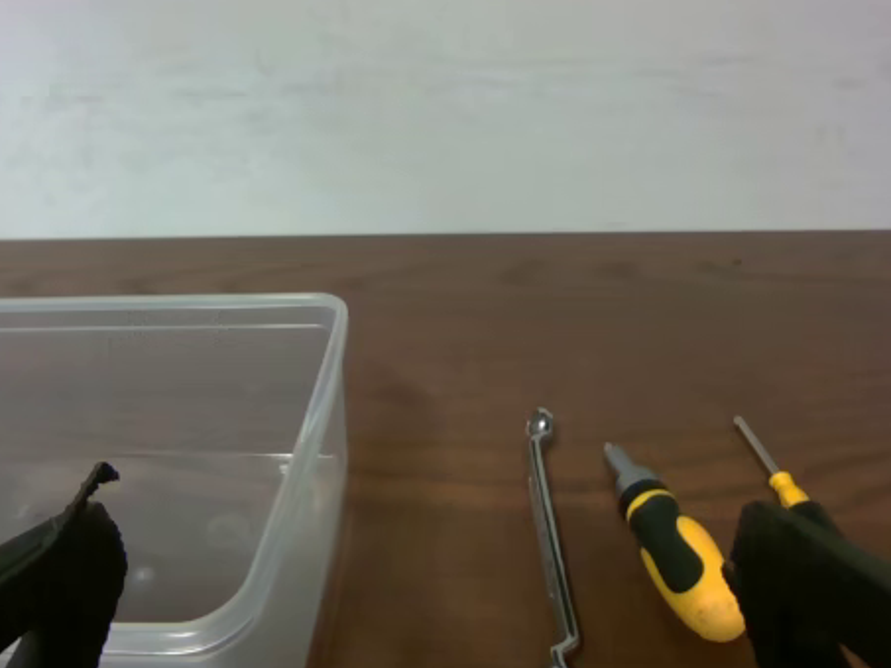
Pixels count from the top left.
Q1. how far to the container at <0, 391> from the fingertips
A) 2.748 meters
B) 0.685 meters
C) 0.342 meters
D) 1.372 meters
A1. C) 0.342 meters

Q2. In the camera on the hand, the black-and-yellow screwdriver at <683, 558> is how much up or down from the gripper center line?
A) down 0.120 meters
B) up 0.120 meters
A2. A) down 0.120 meters

Q3. Is the silver wrench within a radius of 0.2 meters around the gripper fingertips?
A) No
B) Yes
A3. A) No

Q4. Range to the black-and-yellow screwdriver at <683, 558>?
A) 0.513 meters
B) 1.041 meters
C) 0.124 meters
D) 0.253 meters
A4. D) 0.253 meters

Q5. Quick one: lateral offset from the jaws to the black-and-yellow screwdriver at <683, 558>?
A) left 0.104 meters
B) right 0.104 meters
A5. B) right 0.104 meters

